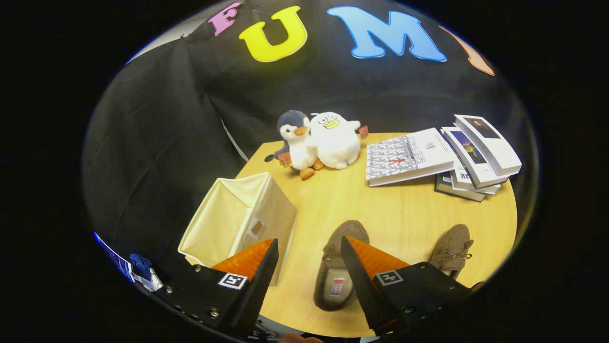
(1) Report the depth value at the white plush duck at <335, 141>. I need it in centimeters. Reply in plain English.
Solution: It's roughly 43.0 cm from the lens.
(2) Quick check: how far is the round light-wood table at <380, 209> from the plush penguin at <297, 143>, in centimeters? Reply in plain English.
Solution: 31.6 cm or so.
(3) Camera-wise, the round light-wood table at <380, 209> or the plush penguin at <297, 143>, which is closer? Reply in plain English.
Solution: The round light-wood table sits closer.
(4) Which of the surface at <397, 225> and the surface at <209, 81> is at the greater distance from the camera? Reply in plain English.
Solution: I think the surface at <209, 81>.
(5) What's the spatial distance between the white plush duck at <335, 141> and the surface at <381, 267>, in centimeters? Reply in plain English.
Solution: Close to 39.8 cm.
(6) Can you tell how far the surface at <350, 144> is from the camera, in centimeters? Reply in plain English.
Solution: That's 44.2 cm.
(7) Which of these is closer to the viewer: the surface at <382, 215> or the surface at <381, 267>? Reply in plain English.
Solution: the surface at <381, 267>
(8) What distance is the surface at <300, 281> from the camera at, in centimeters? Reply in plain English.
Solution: Estimated at 27.7 cm.
